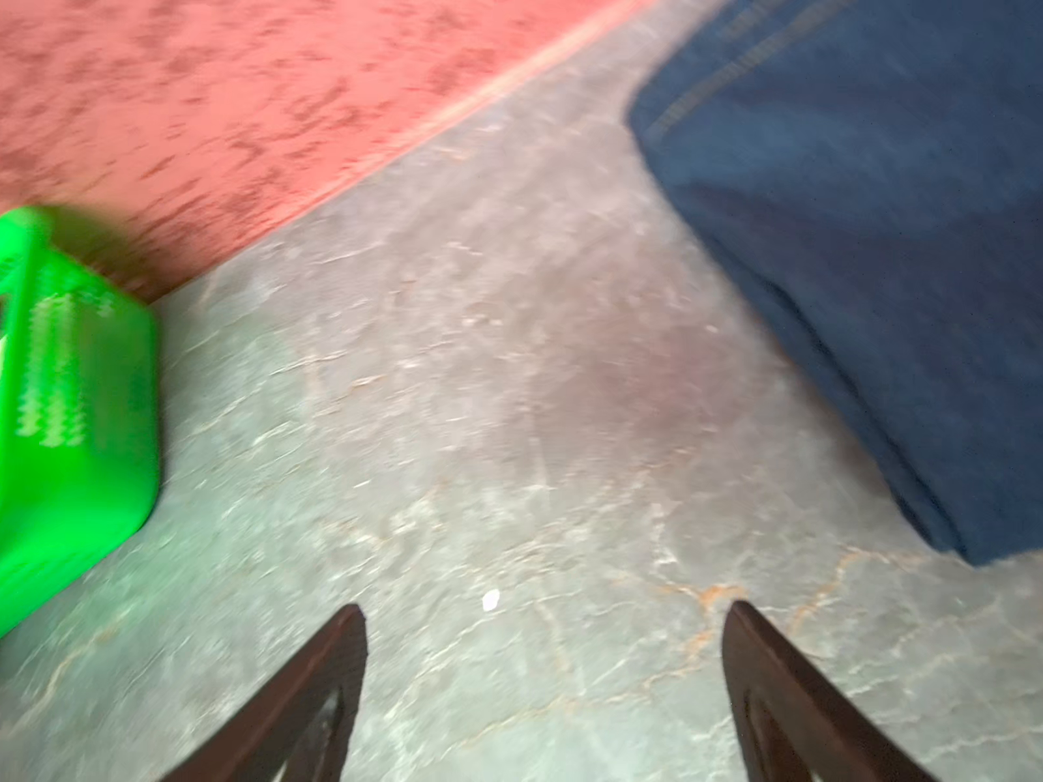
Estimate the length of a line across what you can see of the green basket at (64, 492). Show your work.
True size ≈ 25.9 cm
Edge pixels: (39, 210), (39, 605)
Apparent size = 605 − 210 = 395 px
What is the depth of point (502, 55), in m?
0.296
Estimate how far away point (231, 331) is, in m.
0.336
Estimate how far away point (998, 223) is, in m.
0.137
